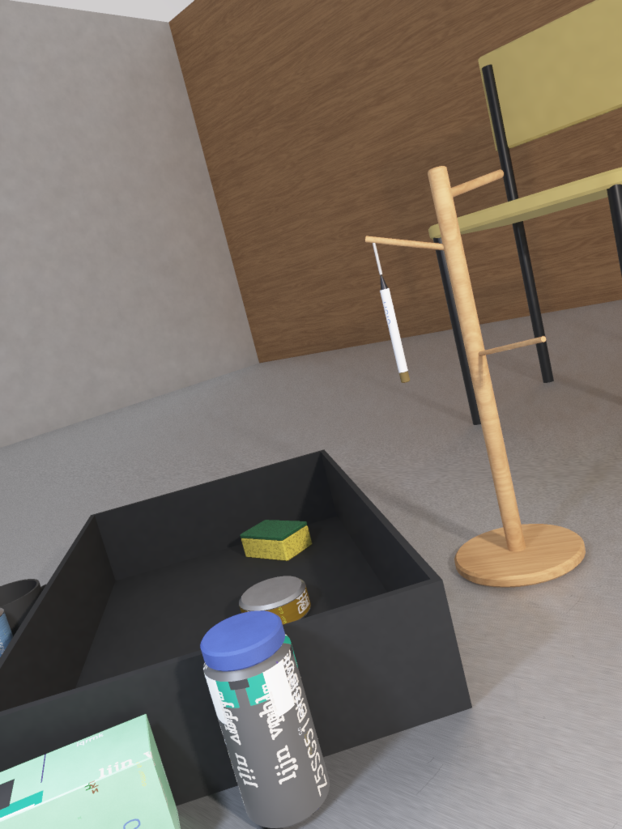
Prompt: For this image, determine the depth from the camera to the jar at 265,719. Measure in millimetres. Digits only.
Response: 479

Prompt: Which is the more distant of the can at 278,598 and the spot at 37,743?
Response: can at 278,598

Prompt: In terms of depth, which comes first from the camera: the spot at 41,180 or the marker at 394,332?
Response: marker at 394,332

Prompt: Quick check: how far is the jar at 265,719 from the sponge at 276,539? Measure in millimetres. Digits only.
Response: 533

